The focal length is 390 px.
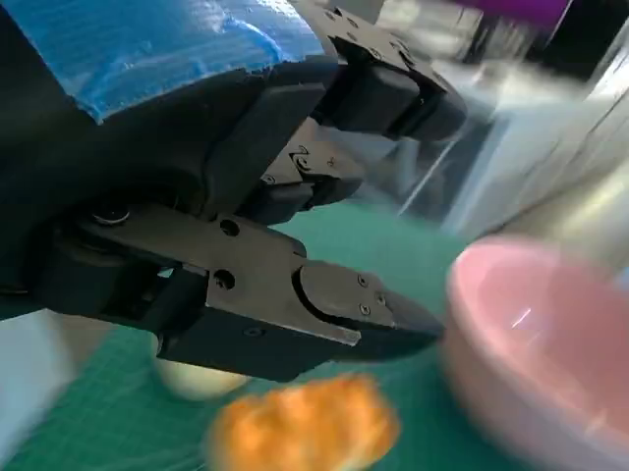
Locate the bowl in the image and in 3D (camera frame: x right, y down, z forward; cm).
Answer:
(541, 343), at (20.6, 9.6, 34.5)

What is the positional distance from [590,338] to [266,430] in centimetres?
28.9

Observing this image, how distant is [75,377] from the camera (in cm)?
25.6

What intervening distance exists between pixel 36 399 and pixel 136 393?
0.057m

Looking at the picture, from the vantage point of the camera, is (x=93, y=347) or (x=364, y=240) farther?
(x=364, y=240)

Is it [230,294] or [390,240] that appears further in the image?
[390,240]

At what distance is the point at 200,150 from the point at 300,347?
0.138ft

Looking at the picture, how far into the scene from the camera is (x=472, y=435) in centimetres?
28.6

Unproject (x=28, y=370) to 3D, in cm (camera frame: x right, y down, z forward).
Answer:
(-18.8, 8.8, 25.2)

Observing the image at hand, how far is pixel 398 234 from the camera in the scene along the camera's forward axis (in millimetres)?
489

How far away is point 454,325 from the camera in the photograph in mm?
249

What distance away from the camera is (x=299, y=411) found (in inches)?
9.06

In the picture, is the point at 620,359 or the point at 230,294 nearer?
the point at 230,294

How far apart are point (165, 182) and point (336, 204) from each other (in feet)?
1.479

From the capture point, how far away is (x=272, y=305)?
71 mm

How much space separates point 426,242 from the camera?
0.489 meters

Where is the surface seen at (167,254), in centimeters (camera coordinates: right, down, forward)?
(-2.4, 0.3, 6.2)

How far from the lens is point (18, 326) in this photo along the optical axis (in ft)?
0.897

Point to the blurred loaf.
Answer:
(306, 427)
